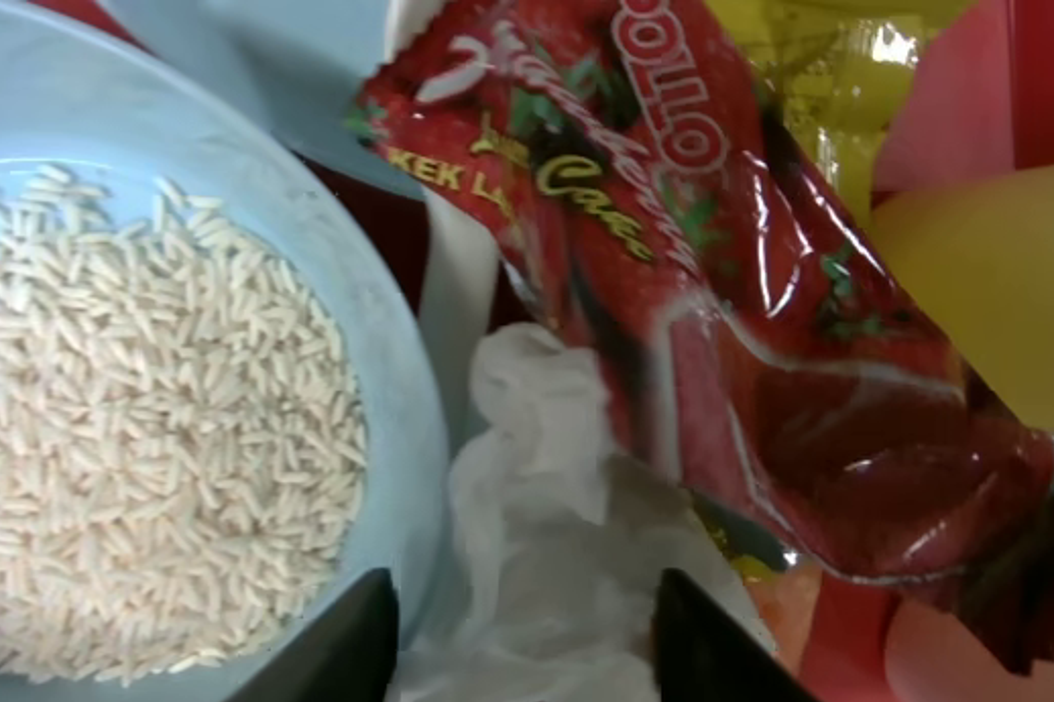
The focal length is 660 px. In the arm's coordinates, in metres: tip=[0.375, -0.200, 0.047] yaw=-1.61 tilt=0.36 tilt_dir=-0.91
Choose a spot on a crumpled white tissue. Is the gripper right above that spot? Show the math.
Crumpled white tissue: at (552, 489)
Going straight down, the gripper lands at: (525, 601)
Gap right in the image ≈ 0.001 m
Gap up in the image ≈ 0.020 m
Image right, in the arm's axes = (cos(yaw), sin(yaw)) = (cos(-1.61), sin(-1.61)) = (-0.039, -0.999)
Image up, in the arm's axes = (-sin(yaw), cos(yaw)) = (0.999, -0.039)
Move = gap right × image right + gap up × image up = 0.001 × (-0.039, -0.999) + 0.020 × (0.999, -0.039) = (0.020, -0.002) m
New position = tip + move = (0.375, -0.200) + (0.020, -0.002) = (0.395, -0.202) m
Distance to move = √(0.020² + (-0.002)²) = 0.02010 m
Lined up (within 0.02 m)? 0.02010 ≥ 0.02, so no
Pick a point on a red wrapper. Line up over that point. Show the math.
Red wrapper: at (735, 287)
Going straight down, the gripper lands at: (525, 601)
Gap right in the image ≈ 0.020 m
Gap up in the image ≈ 0.047 m
Image right, in the arm's axes = (cos(yaw), sin(yaw)) = (cos(-1.61), sin(-1.61)) = (-0.039, -0.999)
Image up, in the arm's axes = (-sin(yaw), cos(yaw)) = (0.999, -0.039)
Move = gap right × image right + gap up × image up = 0.020 × (-0.039, -0.999) + 0.047 × (0.999, -0.039) = (0.046, -0.022) m
New position = tip + move = (0.375, -0.200) + (0.046, -0.022) = (0.421, -0.222) m
Distance to move = √(0.046² + (-0.022)²) = 0.051 m
Lined up before moving (within 0.02 m)? 0.051 ≥ 0.02, so no
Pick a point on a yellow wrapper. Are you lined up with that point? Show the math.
Yellow wrapper: at (857, 64)
Going straight down, the gripper lands at: (525, 601)
Gap right in the image ≈ 0.055 m
Gap up in the image ≈ 0.078 m
Image right, in the arm's axes = (cos(yaw), sin(yaw)) = (cos(-1.61), sin(-1.61)) = (-0.039, -0.999)
Image up, in the arm's axes = (-sin(yaw), cos(yaw)) = (0.999, -0.039)
Move = gap right × image right + gap up × image up = 0.055 × (-0.039, -0.999) + 0.078 × (0.999, -0.039) = (0.076, -0.058) m
New position = tip + move = (0.375, -0.200) + (0.076, -0.058) = (0.451, -0.258) m
Distance to move = √(0.076² + (-0.058)²) = 0.096 m
Lined up (within 0.02 m)? 0.096 ≥ 0.02, so no
